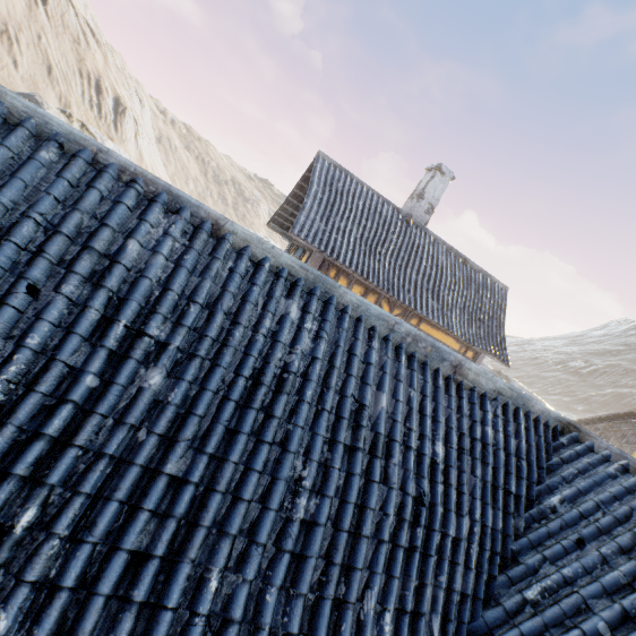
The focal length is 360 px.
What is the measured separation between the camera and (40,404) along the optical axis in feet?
6.80

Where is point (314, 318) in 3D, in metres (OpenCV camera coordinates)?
(-0.04, 0.00, 3.27)

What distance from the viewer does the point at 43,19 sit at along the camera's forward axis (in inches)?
1899

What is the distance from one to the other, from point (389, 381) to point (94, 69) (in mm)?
73329

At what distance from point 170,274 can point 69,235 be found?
678 mm

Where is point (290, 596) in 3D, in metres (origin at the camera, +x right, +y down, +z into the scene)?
(-0.19, 1.92, 2.51)

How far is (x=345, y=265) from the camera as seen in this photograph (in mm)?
11352

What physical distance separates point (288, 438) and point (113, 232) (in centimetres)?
199

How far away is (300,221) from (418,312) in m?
5.07

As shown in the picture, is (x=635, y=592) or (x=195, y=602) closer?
(x=195, y=602)

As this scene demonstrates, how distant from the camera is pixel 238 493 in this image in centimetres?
251

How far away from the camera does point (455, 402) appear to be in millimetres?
3975

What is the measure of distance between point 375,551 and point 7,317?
3.04 meters

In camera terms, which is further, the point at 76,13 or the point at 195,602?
the point at 76,13

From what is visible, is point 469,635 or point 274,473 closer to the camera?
point 274,473

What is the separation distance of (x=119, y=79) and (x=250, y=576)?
80.9 meters

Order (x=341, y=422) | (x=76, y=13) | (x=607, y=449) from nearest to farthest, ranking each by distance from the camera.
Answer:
(x=341, y=422)
(x=607, y=449)
(x=76, y=13)

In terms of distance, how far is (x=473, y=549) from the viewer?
341 centimetres

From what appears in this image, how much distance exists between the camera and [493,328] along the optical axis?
14.9m

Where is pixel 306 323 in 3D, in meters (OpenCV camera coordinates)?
(-0.11, 0.04, 3.15)

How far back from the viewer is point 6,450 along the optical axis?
1939 mm

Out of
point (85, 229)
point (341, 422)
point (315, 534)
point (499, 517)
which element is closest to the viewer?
point (85, 229)

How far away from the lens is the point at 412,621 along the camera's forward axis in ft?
9.66
